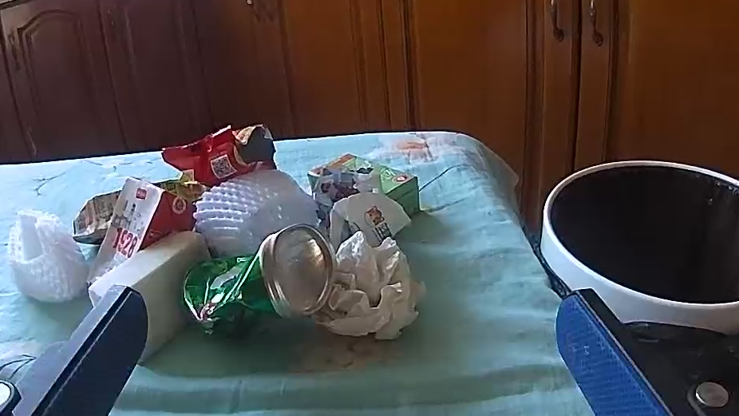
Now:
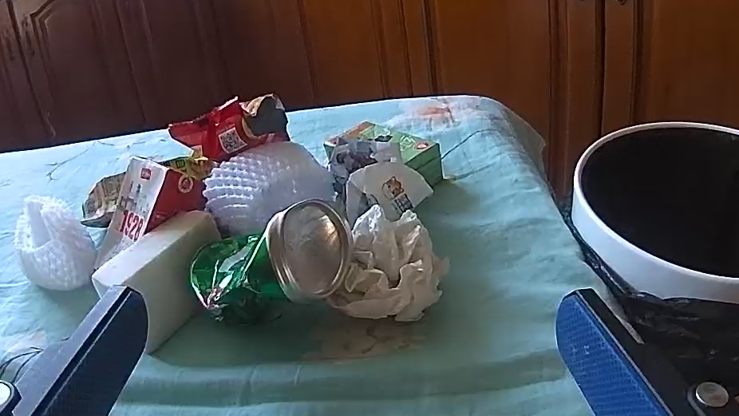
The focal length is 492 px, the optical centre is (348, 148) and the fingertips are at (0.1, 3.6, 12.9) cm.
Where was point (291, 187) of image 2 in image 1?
[277, 212]
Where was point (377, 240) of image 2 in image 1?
[360, 264]
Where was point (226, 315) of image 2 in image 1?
[215, 329]
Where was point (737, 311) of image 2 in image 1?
[695, 333]
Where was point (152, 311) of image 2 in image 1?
[150, 314]
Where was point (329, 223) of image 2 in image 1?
[315, 247]
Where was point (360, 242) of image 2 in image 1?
[343, 265]
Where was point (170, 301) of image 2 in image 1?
[162, 315]
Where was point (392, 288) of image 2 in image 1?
[373, 307]
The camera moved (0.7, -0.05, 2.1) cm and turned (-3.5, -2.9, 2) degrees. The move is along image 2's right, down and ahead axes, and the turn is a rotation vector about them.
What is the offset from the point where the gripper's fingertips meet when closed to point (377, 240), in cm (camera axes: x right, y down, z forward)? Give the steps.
In image 1: (360, 264)
Lens distortion: small
With the camera's turn undone = (360, 264) rotated by (3.5, 2.9, -2) degrees = (388, 232)
Parallax in x = 388 - 377 = 11 px
Pixels from centre = 388 - 348 = 40 px
Depth = (focal length * move right - pixels from centre * move ahead) / parallax = (492 * 0.7 - 40 * 2.1) / 11 = (344.4 - 84) / 11 = 260.4 / 11 = 23.7 cm
Right of the camera = (x - centre x) * depth / focal length = (377 - 348) * 23.7 / 492 = 1.4 cm
Down from the camera = (y - centre y) * depth / focal length = (240 - 148) * 23.7 / 492 = 4.4 cm
From the fingertips = (right, down, depth) - fingertips = (1.4, 4.4, 23.7) - (0.1, 3.6, 12.9) = (1.3, 0.8, 10.8) cm
Between the fingers? no
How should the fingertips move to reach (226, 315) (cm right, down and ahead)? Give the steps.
In image 1: (215, 329)
Lens distortion: large, but it mostly cancels out here
With the camera's turn undone = (215, 329) rotated by (3.5, 2.9, -2) degrees = (249, 298)
Parallax in x = 249 - 226 = 23 px
Pixels from centre = 249 - 348 = -99 px
Depth = (focal length * move right - pixels from centre * move ahead) / parallax = (492 * 0.7 - (-99) * 2.1) / 23 = (344.4 - (-207.9)) / 23 = 552.3 / 23 = 24.0 cm
Right of the camera ~ -6.4 cm
Down from the camera ~ 8.7 cm
From the fingertips = (right, down, depth) - fingertips = (-6.4, 8.7, 24.0) - (0.1, 3.6, 12.9) = (-6.5, 5.1, 11.1) cm
Between the fingers? no
